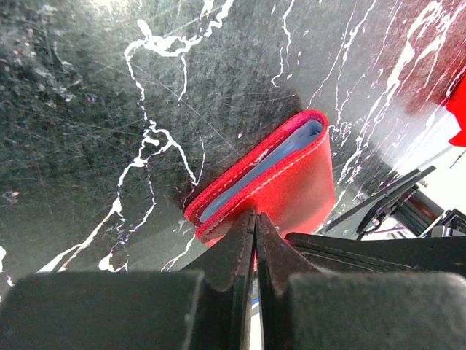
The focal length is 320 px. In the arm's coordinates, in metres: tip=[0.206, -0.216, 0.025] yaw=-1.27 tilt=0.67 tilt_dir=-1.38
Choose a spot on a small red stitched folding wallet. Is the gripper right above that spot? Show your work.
Small red stitched folding wallet: at (278, 182)
Spot straight below the gripper: (236, 195)
Gap right in the picture ≈ 0.014 m
Gap up in the picture ≈ 0.017 m
Picture right, in the arm's axes = (cos(yaw), sin(yaw)) = (cos(-1.27), sin(-1.27)) = (0.296, -0.955)
Picture up, in the arm's axes = (-sin(yaw), cos(yaw)) = (0.955, 0.296)
Move = gap right * picture right + gap up * picture up = 0.014 * (0.296, -0.955) + 0.017 * (0.955, 0.296) = (0.020, -0.008) m
Target = tip + move = (0.206, -0.216) + (0.020, -0.008) = (0.226, -0.224) m
Length of the move = sqrt(0.020^2 + (-0.008)^2) = 0.022 m
Lined up (within 0.02 m)? 0.022 >= 0.02, so no
